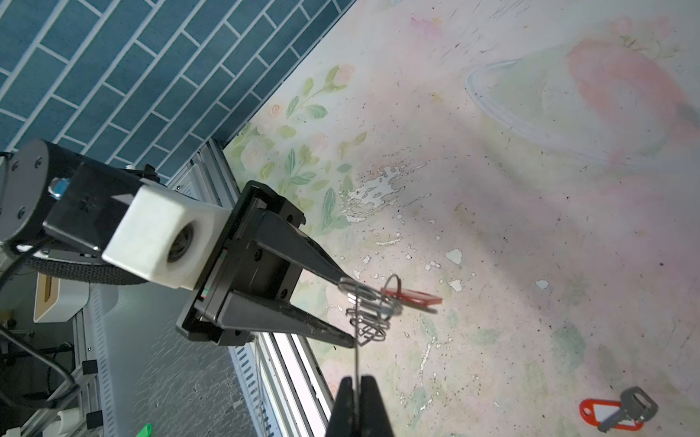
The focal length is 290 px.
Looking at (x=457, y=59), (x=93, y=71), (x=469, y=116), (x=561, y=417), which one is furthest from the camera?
(x=93, y=71)

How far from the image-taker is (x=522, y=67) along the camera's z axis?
1.322 ft

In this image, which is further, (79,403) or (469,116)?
(79,403)

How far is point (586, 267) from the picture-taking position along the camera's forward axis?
317 mm

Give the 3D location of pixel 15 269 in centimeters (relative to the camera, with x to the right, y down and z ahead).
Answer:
(-17.0, 2.4, 15.1)

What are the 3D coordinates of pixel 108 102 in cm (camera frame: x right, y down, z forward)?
(-43.6, -19.5, 54.0)

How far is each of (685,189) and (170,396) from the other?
2.633 feet

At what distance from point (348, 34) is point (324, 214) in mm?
339

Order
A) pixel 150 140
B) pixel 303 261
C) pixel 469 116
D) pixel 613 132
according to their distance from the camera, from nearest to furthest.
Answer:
pixel 303 261 → pixel 613 132 → pixel 469 116 → pixel 150 140

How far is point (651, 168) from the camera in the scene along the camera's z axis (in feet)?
1.030

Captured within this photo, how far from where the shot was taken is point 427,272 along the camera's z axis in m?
0.392

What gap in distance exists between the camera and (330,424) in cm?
7.2

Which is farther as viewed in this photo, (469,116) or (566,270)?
(469,116)

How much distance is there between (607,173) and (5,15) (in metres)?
0.795

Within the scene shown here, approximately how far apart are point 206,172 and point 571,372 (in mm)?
704

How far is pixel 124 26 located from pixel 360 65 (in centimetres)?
38.6

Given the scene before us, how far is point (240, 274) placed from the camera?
0.170 m

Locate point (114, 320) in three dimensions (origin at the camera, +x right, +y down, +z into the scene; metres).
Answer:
(-0.546, 0.223, 0.682)

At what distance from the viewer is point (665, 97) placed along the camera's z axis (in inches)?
12.74

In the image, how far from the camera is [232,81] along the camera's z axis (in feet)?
2.055

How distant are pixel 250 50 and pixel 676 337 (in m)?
0.745

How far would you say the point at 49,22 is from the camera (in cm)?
43.8

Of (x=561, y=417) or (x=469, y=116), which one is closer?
(x=561, y=417)
